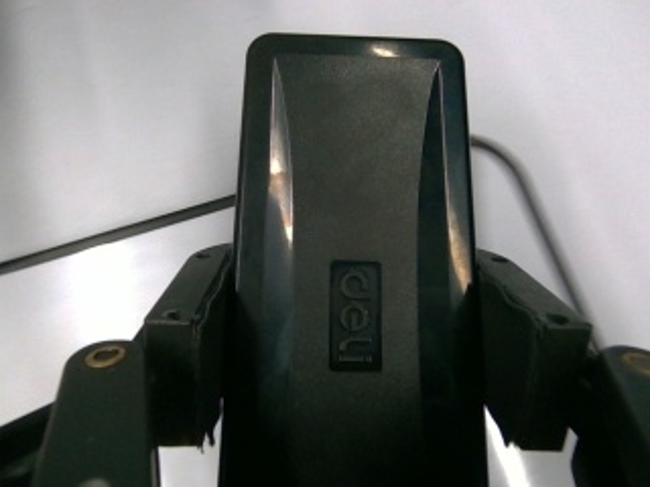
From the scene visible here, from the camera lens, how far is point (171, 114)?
0.424 ft

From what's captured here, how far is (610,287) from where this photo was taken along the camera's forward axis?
0.424 feet

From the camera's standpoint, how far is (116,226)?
120 millimetres

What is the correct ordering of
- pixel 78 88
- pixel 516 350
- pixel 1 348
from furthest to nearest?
1. pixel 78 88
2. pixel 1 348
3. pixel 516 350

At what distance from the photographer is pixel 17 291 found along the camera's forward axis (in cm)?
11.1

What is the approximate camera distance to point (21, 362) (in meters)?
0.107

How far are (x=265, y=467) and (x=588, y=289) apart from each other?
0.341 ft

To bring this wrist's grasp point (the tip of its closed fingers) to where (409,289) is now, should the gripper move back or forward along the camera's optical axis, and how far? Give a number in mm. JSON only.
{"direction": "back", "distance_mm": 34}

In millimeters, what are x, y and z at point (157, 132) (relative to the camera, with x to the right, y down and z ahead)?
(-50, -33, 127)

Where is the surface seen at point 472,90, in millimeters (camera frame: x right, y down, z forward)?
(46, -48, 140)

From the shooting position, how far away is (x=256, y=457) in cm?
7.3

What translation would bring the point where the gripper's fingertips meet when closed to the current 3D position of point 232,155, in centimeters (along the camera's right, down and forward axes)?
(-2.9, -3.2, 1.5)

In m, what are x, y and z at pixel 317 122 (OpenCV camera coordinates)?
(-0.001, -0.023, 0.085)

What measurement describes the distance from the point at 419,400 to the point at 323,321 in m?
0.021

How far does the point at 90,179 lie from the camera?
12.2 cm

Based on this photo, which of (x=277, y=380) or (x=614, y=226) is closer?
(x=277, y=380)

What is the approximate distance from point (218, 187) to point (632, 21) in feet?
0.481

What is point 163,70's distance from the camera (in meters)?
0.132

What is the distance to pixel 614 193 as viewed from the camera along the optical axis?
0.136m

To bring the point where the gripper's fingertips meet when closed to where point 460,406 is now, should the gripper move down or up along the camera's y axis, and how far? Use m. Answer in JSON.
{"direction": "down", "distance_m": 0.021}

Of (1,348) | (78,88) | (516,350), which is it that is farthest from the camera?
(78,88)

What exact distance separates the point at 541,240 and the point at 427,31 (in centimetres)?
7.5

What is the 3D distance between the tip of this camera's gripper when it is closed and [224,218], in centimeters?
3.4

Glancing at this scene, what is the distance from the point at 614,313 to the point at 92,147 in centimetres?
15.6

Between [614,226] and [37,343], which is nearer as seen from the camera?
[37,343]

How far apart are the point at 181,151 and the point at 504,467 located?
116 millimetres

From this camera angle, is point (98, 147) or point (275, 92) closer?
point (275, 92)
